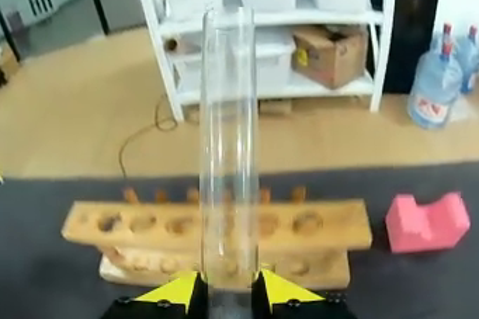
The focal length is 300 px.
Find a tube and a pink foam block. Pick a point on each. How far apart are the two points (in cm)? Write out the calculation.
Tube: pixel (228, 181), depth: about 11.7 cm
Pink foam block: pixel (434, 225), depth: about 24.5 cm
Difference in the image plane: about 20.5 cm
Depth difference = 24.5 - 11.7 = 12.8 cm
Total distance = sqrt(difference in the image plane^2 + depth difference^2) = sqrt(20.5^2 + 12.8^2) = 24.2 cm
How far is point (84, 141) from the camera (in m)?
1.717
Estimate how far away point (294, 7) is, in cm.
119.6
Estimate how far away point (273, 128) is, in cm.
155.6
